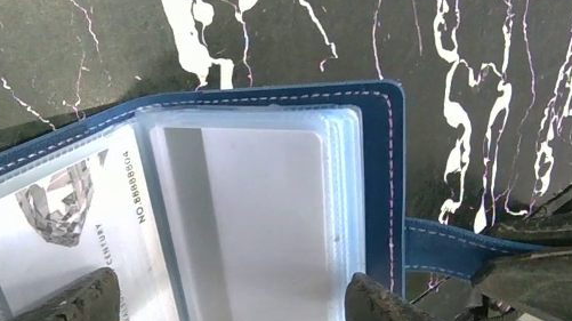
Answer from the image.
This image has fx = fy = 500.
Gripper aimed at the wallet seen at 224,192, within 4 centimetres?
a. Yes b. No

a

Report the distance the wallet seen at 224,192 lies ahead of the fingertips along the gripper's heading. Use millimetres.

17 millimetres

